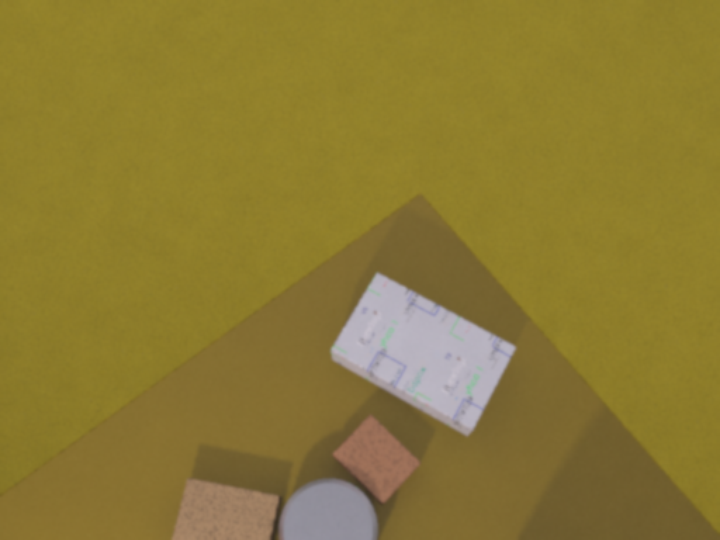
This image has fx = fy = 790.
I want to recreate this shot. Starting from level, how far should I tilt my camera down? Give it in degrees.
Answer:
71 degrees
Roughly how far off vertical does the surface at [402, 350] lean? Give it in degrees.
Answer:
90 degrees
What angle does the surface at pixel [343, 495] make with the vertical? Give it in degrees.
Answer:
89 degrees
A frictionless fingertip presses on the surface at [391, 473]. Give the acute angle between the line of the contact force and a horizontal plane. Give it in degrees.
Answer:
90 degrees
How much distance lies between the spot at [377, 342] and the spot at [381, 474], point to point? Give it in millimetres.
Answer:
117 mm
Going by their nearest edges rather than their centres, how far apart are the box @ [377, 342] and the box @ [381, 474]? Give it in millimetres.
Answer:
30 mm
